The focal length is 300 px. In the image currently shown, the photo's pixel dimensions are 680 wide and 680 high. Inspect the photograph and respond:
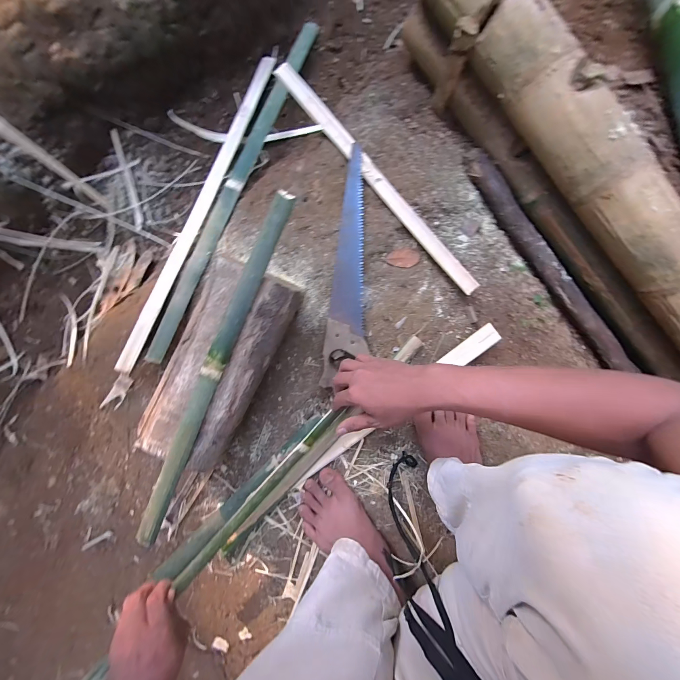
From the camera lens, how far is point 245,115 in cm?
58.2

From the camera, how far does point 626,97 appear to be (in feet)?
1.276

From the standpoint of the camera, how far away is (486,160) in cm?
46.5

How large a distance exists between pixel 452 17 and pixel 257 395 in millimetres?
602

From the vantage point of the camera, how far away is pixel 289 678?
0.230m

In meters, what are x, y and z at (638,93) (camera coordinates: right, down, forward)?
(0.383, -0.317, 0.384)

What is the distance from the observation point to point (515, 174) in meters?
0.466

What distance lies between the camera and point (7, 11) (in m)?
0.450

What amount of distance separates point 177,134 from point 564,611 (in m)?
0.824

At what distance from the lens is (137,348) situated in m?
0.486

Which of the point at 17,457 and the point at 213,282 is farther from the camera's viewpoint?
the point at 17,457

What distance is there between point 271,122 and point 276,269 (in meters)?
0.304

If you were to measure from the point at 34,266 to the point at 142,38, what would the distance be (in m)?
0.459

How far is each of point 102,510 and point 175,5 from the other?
873mm

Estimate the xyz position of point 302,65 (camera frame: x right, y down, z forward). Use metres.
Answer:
(-0.073, -0.537, 0.584)

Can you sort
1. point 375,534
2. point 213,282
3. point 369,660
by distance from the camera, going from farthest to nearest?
point 375,534 > point 213,282 > point 369,660

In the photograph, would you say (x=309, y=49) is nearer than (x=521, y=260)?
No

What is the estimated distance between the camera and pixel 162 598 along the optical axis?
1.222 feet

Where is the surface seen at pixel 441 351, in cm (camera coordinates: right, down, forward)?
(17.5, 2.0, 51.7)

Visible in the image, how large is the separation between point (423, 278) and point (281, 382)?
304mm

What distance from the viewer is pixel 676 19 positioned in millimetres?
344

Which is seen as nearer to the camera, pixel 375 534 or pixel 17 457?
pixel 375 534

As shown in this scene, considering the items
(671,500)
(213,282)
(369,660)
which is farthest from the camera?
(213,282)
